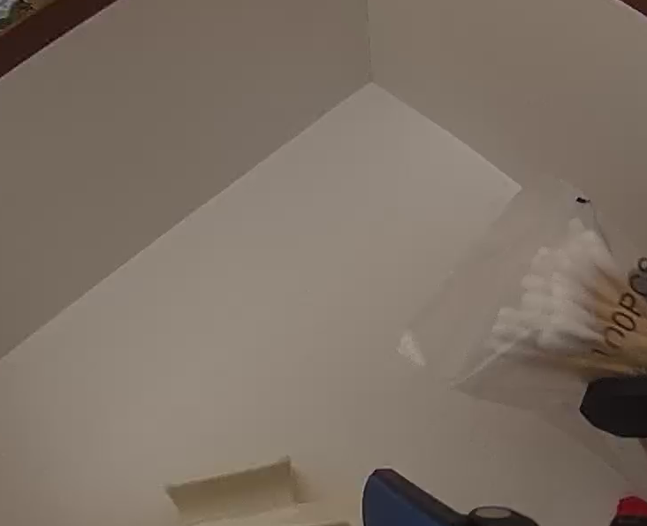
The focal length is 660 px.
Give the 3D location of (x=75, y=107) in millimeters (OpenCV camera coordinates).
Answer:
(-73, -49, 188)

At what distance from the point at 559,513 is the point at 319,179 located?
157mm

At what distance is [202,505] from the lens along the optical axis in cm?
17.2

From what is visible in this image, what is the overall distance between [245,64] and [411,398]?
0.431 feet

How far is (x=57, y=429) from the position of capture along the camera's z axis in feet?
0.720

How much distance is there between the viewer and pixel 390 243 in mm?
255

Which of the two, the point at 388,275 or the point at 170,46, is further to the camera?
the point at 388,275

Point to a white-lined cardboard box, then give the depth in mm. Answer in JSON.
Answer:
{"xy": [149, 179], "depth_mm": 232}

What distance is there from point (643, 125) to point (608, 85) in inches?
0.62

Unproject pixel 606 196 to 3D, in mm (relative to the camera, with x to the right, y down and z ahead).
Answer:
(101, -24, 219)

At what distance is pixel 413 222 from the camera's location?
25.9cm

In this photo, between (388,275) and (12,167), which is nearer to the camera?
(12,167)

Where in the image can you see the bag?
(566, 303)

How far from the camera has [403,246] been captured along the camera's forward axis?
25.5 centimetres

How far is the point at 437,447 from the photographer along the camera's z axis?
0.219m

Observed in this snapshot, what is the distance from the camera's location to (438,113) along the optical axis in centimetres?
27.4

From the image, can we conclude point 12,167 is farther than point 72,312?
No

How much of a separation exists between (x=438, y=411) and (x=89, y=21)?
16.8cm

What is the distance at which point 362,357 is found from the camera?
23.6 centimetres
